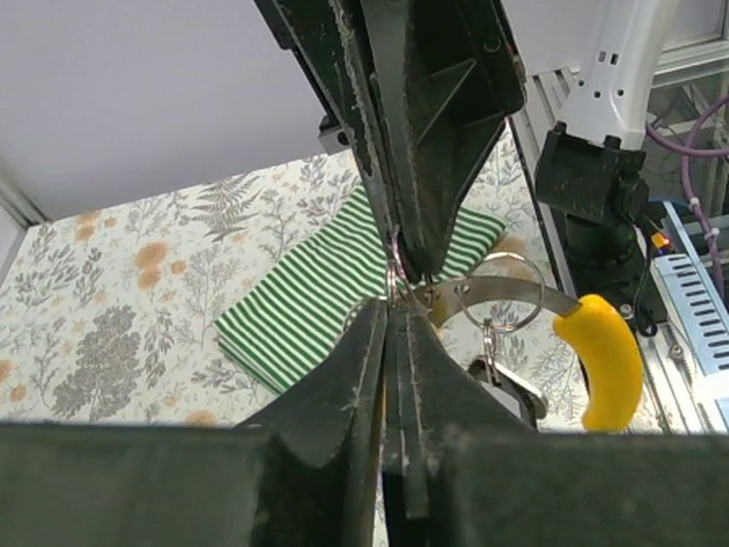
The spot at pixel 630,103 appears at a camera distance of 48.1 cm.
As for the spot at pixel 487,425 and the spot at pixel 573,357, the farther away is the spot at pixel 573,357.
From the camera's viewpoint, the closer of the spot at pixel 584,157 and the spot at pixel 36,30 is the spot at pixel 584,157.
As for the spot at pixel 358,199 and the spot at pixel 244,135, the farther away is the spot at pixel 244,135.
